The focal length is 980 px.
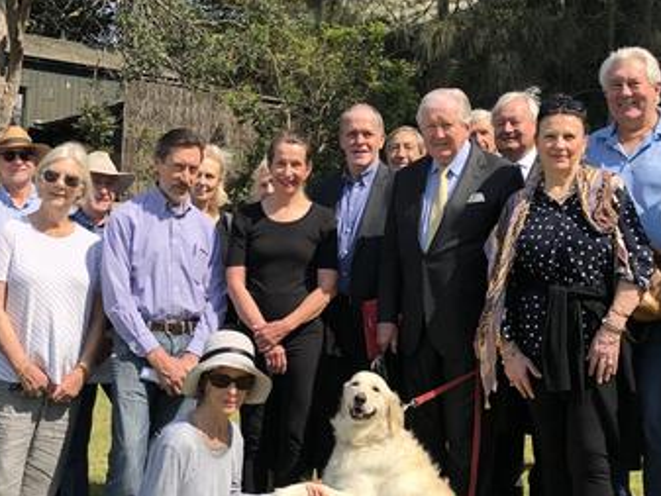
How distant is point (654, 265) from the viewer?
179 inches

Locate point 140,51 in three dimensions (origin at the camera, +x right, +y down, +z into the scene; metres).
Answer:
(-3.27, -3.37, 16.61)

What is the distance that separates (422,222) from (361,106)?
3.44 feet

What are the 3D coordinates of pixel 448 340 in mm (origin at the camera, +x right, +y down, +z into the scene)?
(578, 453, 4845)

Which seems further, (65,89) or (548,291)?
(65,89)

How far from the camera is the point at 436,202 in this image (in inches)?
195

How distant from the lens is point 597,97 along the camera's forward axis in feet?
64.0

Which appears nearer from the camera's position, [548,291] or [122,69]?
[548,291]

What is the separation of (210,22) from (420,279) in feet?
45.6

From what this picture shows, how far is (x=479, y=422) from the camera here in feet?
16.2

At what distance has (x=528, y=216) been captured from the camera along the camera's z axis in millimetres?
4580

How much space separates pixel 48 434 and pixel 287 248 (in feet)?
5.06

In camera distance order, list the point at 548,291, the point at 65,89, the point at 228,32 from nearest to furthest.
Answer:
the point at 548,291, the point at 228,32, the point at 65,89

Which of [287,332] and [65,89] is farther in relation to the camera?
[65,89]

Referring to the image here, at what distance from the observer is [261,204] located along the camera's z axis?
17.4 ft

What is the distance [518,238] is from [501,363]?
674mm

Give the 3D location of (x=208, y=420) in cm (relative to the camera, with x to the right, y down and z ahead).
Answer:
(-53, 74, 421)

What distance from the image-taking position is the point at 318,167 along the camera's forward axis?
18737mm

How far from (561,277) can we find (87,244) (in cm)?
236

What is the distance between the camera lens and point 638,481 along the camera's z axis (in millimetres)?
6693

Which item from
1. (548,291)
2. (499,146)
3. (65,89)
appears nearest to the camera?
(548,291)

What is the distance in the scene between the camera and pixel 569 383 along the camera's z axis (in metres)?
4.48

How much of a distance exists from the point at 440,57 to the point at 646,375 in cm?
1558
